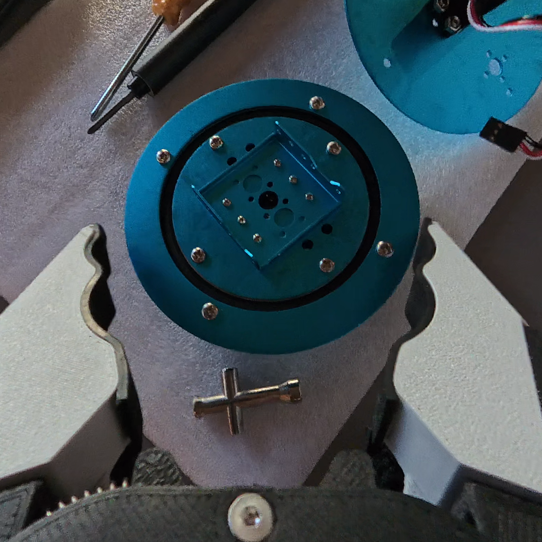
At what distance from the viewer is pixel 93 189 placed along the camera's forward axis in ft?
0.650

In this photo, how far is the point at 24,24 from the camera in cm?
22.9

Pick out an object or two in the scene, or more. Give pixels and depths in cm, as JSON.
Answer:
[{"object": "small metal cross wrench", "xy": [241, 400], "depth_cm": 16.4}, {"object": "white foam mat", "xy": [13, 170], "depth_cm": 20.3}, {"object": "disc", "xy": [444, 41], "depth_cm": 17.2}]

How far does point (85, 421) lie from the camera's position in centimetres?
6.7

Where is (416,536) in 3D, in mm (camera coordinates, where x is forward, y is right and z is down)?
(51, 18, 33)

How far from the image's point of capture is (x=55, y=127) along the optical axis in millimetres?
208

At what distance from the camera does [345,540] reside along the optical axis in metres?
0.050

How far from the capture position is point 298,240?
14.9cm

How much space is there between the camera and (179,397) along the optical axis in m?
0.174

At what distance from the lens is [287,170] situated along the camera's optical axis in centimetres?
15.6

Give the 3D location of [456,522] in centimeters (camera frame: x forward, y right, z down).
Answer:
(5.2, 2.4, 3.2)
